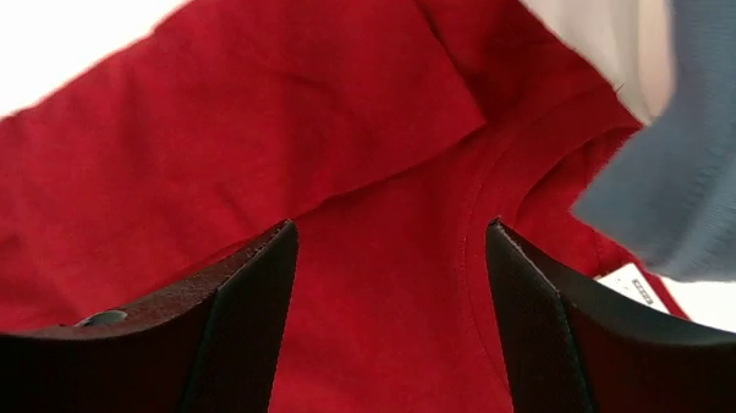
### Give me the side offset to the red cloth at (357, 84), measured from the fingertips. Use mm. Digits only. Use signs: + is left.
+15

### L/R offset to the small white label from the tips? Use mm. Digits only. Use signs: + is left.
-97

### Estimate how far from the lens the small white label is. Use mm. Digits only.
199

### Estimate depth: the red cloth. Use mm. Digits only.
197

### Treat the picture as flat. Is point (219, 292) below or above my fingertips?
below

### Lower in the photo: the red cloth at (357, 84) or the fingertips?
the fingertips

